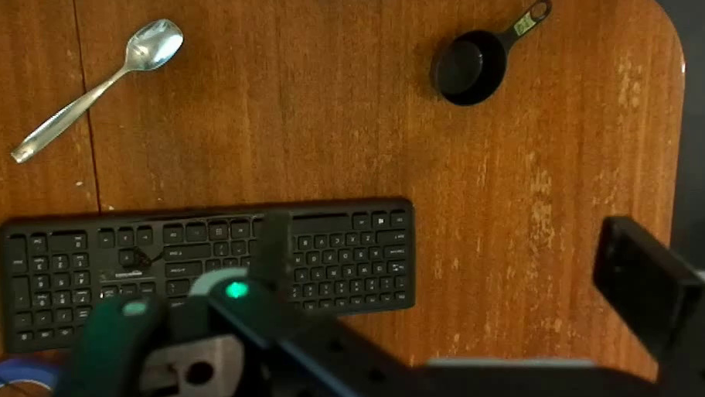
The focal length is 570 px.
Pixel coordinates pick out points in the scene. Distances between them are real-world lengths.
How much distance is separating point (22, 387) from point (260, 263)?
23.91 inches

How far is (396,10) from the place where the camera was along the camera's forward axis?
0.634 m

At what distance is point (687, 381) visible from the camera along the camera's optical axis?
0.282 feet

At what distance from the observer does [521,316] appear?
0.789 meters

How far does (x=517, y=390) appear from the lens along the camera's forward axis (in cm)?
9.2

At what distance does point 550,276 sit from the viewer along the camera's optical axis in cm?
78.7

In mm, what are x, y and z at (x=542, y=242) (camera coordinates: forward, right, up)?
(770, 253, -58)

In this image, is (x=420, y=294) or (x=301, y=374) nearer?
(x=301, y=374)

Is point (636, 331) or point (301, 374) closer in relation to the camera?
point (301, 374)

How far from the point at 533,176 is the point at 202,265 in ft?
1.407

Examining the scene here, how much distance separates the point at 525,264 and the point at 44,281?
0.579m

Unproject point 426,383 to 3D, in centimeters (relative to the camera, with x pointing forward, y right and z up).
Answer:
(8.2, 1.0, -2.6)

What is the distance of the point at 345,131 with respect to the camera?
0.652 metres

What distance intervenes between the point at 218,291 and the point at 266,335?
21 mm

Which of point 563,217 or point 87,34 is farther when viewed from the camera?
point 563,217

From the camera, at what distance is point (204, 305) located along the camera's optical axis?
114 mm

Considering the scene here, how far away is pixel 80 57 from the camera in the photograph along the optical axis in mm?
550

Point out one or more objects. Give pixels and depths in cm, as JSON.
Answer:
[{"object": "black measuring cup", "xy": [469, 69], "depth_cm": 67.4}, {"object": "spoon", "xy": [107, 84], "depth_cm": 55.9}]
